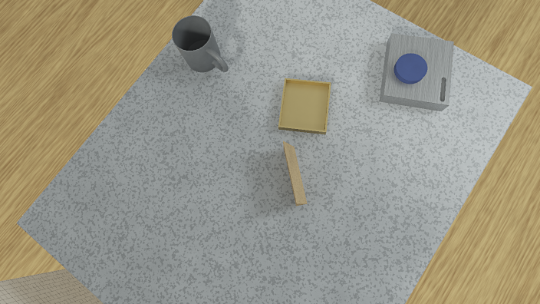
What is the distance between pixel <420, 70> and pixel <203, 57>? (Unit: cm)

38.1

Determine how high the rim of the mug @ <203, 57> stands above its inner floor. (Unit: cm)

7.8

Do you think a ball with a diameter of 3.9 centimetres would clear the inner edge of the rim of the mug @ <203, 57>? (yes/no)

yes

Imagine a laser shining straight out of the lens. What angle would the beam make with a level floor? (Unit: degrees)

77

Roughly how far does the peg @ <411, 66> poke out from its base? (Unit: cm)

1.3

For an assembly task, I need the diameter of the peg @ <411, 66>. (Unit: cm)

5.3

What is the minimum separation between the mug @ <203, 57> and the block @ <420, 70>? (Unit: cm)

27.9

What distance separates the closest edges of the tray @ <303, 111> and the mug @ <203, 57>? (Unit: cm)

10.5

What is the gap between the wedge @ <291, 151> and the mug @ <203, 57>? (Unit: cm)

17.0

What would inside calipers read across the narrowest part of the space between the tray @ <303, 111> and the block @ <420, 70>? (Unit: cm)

9.1

